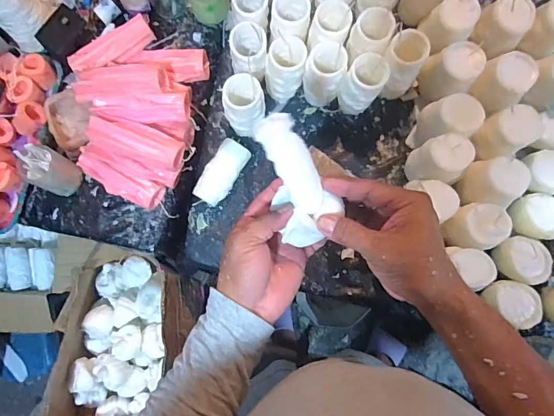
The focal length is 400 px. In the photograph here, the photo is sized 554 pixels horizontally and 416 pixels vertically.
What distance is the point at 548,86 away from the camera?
633 mm

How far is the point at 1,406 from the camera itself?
49.95 inches

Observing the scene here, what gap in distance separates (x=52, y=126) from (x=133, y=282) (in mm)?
353

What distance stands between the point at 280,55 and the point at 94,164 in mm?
366

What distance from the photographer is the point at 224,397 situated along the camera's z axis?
0.364 meters

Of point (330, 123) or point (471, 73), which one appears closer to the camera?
point (471, 73)

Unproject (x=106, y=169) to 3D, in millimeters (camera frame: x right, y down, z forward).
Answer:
(-297, -66, 679)

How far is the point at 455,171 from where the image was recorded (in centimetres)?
61.5

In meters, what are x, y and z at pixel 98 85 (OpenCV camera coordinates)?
(-0.299, -0.203, 0.657)

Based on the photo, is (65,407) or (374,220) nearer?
(374,220)

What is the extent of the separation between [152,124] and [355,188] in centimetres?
41.2

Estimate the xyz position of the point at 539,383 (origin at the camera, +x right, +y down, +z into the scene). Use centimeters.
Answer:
(20.8, 14.0, 33.2)

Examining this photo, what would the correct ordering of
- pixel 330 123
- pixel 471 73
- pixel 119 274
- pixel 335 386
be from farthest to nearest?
1. pixel 119 274
2. pixel 330 123
3. pixel 471 73
4. pixel 335 386

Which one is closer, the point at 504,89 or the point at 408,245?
the point at 408,245

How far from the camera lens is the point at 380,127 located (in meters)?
0.720

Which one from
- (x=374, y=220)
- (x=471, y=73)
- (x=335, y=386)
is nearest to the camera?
(x=335, y=386)

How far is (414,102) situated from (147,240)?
0.529 meters

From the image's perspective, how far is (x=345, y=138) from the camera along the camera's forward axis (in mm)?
722

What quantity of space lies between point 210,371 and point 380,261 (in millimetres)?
183

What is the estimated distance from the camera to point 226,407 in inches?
14.38

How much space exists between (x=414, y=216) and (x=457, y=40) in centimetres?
42.2

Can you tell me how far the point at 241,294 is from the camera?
36.6 centimetres

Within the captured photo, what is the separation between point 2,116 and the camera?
68.9 centimetres
